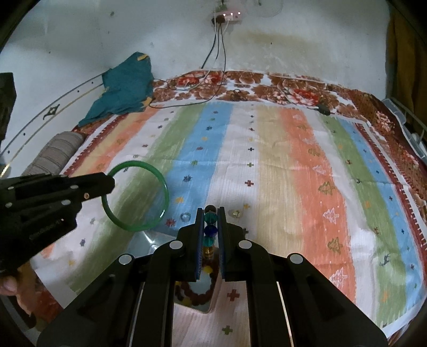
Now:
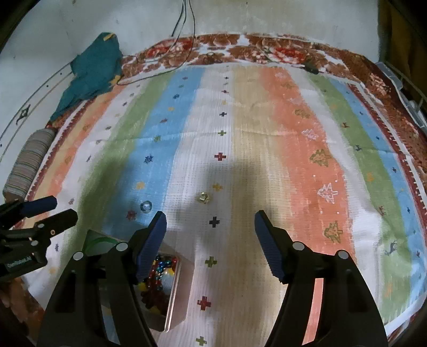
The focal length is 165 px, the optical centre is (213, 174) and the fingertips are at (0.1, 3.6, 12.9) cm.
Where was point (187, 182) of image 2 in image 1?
[222, 200]
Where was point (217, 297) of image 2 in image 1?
[245, 290]
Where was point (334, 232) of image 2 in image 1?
[336, 245]
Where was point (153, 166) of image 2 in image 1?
[191, 185]
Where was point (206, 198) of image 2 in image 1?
[238, 214]
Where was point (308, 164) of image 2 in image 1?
[316, 193]
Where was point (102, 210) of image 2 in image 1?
[141, 216]
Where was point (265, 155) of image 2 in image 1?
[283, 185]
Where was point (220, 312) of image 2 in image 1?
[247, 303]
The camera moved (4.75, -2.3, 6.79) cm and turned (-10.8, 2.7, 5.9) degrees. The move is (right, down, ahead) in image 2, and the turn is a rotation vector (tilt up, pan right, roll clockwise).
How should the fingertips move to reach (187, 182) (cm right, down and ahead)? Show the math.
Match in image 1: (222, 200)
Lens distortion: small
Corrected for the turn = (222, 200) rotated by (10.8, -2.7, -5.9) degrees = (215, 168)
Disparity in x = 215 − 187 = 28 px
Pixels from centre = 215 − 213 = 2 px
Depth = (focal length × move right − pixels from centre × move ahead) / disparity = (165 × 4.75 − 2 × 6.79) / 28 = (783.75 − 13.58) / 28 = 770.17 / 28 = 27.5 cm
Right of the camera = (x − centre x) × depth / focal length = (187 − 213) × 27.5 / 165 = -4.3 cm
Down from the camera = (y − centre y) × depth / focal length = (182 − 174) × 27.5 / 165 = 1.3 cm
From the fingertips = (right, down, depth) − fingertips = (-4.3, 1.3, 27.5) − (0.1, 3.6, 12.9) = (-4.4, -2.3, 14.6) cm
Between the fingers? no
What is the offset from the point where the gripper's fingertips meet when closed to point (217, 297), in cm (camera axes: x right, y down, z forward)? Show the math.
Match in image 1: (245, 290)
Lens distortion: large, but it has little effect on this depth
Corrected for the turn = (245, 290) rotated by (10.8, -2.7, -5.9) degrees = (243, 245)
Disparity in y = 245 − 297 = -52 px
Pixels from centre = 245 − 174 = 71 px
Depth = (focal length × move down − pixels from centre × move ahead) / disparity = (165 × (-2.3) − 71 × 6.79) / (-52) = (-379.5 − 482.09) / (-52) = -861.59 / (-52) = 16.6 cm
Right of the camera ≈ 0.6 cm
Down from the camera ≈ 15.7 cm
From the fingertips = (right, down, depth) − fingertips = (0.6, 15.7, 16.6) − (0.1, 3.6, 12.9) = (0.5, 12.1, 3.7) cm
Between the fingers? no
